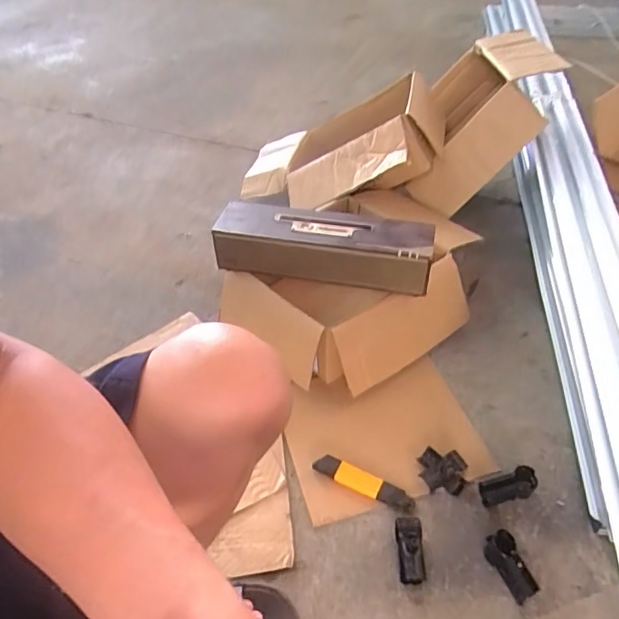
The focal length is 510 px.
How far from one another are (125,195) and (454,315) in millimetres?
1010

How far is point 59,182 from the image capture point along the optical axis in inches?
59.03

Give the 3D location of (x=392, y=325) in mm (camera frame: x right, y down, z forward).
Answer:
(139, 28, 857)

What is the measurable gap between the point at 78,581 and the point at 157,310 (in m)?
0.80

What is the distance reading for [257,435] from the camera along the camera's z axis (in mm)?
406

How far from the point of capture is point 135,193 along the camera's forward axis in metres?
1.46

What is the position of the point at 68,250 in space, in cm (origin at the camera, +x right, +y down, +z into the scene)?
(-60.9, -15.0, 128.7)

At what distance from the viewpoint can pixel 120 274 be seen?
1167 mm

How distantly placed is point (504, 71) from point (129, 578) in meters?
1.42

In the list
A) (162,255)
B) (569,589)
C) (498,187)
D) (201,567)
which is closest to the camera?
(201,567)

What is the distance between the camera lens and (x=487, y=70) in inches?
54.70

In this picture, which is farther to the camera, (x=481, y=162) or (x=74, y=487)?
(x=481, y=162)

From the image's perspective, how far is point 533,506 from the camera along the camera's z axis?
0.75m

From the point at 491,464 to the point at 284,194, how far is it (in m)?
0.78

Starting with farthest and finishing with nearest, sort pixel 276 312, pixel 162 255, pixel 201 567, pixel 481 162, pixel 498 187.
1. pixel 498 187
2. pixel 162 255
3. pixel 481 162
4. pixel 276 312
5. pixel 201 567

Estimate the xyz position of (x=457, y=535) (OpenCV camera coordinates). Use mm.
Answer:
(207, 316, 713)

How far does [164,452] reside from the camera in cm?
36.8

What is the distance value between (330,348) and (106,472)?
0.57m

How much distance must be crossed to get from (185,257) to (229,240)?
0.35 m

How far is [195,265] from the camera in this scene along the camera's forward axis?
1.15 m

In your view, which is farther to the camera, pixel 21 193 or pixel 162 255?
pixel 21 193

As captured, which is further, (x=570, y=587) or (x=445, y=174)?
(x=445, y=174)

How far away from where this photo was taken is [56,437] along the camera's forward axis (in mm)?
305
